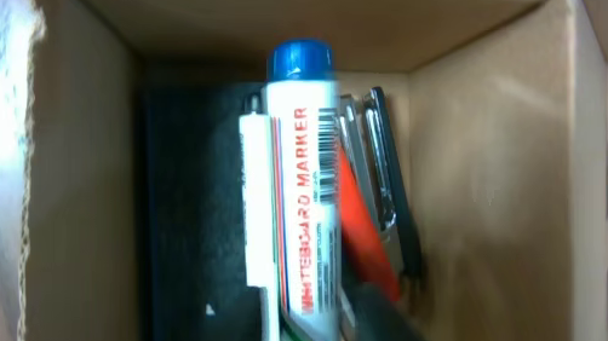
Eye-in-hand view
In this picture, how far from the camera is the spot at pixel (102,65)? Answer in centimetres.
approx. 12.5 cm
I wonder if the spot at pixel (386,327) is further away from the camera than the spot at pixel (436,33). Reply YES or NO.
NO
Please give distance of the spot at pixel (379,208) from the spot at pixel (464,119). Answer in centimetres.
approx. 5.7 cm
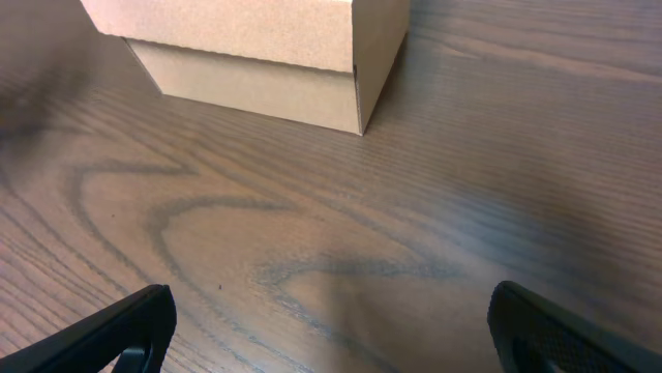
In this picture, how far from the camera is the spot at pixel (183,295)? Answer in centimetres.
approx. 20.1 cm
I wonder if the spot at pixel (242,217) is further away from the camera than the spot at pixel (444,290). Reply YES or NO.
YES
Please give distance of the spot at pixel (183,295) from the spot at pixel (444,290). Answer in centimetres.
approx. 15.1 cm
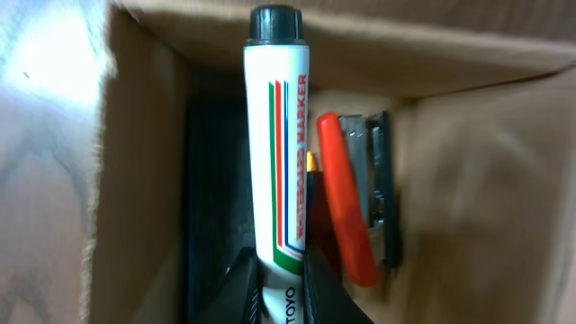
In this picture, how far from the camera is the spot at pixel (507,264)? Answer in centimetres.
approx. 10.5 cm
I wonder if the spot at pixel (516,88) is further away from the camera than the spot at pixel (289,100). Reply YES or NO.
YES
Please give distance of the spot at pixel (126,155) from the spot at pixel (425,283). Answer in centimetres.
approx. 15.3 cm
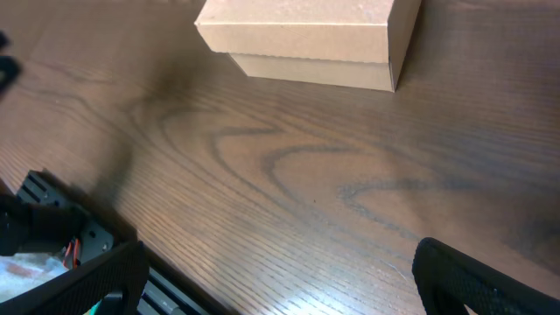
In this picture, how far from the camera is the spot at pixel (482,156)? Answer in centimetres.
approx. 24.3 cm
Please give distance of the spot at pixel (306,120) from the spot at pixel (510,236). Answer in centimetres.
approx. 21.0 cm
